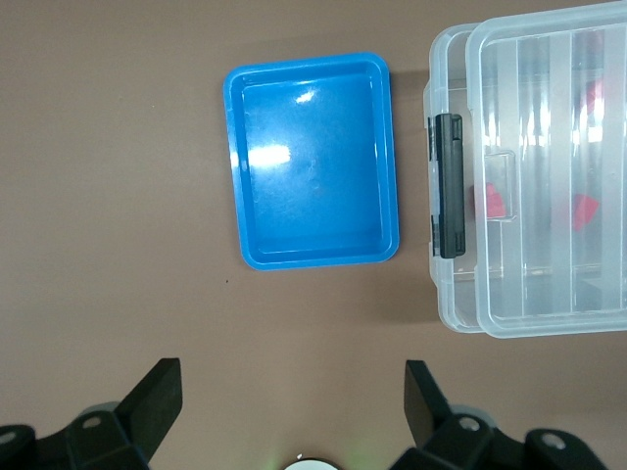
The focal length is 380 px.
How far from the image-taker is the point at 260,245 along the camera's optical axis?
665 mm

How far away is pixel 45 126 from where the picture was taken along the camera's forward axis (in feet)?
2.143

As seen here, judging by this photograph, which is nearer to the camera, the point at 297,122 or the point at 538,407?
the point at 297,122

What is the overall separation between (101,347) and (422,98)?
72.9 centimetres

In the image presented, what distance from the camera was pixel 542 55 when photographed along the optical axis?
19.96 inches

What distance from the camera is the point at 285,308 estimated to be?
683mm

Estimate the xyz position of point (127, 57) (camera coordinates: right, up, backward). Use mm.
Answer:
(-316, 305, -630)

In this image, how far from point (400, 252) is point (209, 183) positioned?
1.151 ft

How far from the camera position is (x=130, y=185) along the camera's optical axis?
2.171ft

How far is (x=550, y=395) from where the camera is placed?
685 millimetres

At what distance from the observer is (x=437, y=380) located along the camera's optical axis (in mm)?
690

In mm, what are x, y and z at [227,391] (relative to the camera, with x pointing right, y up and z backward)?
(-167, -286, -711)

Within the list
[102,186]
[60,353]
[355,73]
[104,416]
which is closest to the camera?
[104,416]

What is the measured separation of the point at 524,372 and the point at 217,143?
2.230 ft

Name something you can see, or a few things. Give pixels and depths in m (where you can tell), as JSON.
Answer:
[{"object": "box", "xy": [548, 294]}, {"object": "red block", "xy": [491, 200]}, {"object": "blue tray", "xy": [235, 165], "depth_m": 0.625}]

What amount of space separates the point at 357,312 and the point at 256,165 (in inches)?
12.27

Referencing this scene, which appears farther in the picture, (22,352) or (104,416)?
(22,352)

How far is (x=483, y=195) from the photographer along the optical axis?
0.465 meters
